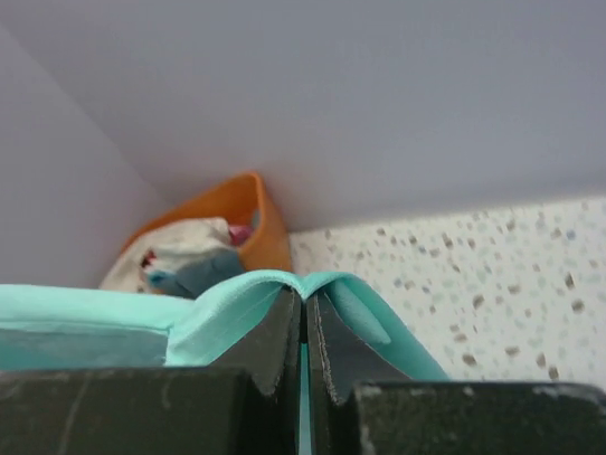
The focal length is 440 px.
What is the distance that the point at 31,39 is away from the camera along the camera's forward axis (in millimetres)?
864

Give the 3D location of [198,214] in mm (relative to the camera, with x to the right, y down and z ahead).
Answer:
(-250, -31, 1058)

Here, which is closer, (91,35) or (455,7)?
(455,7)

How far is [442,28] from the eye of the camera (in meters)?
0.631

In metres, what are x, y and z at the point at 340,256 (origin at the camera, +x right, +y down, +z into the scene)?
(0.078, 0.061, 0.919)

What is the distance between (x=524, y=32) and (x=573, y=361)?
0.454 metres

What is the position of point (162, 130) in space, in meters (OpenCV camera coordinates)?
(-0.302, -0.209, 0.955)

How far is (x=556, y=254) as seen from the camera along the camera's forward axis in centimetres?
69.8

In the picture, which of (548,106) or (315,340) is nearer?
(315,340)

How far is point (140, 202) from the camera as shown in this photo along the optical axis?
1.091m

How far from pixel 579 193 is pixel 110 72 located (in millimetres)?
901

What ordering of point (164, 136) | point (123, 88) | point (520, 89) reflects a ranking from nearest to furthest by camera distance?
point (520, 89), point (123, 88), point (164, 136)

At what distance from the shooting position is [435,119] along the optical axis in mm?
745

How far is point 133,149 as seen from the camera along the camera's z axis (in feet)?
3.388

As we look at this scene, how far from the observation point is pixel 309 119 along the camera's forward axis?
82.1 cm

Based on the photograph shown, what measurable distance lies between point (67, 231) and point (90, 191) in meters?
0.105

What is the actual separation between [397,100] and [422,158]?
131mm

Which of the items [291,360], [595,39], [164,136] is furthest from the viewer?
[164,136]

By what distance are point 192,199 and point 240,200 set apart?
112 millimetres

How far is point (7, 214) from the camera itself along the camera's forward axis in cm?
82.3

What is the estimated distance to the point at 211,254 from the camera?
0.834 metres

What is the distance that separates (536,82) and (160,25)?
0.613 metres

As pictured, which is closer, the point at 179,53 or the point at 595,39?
the point at 595,39
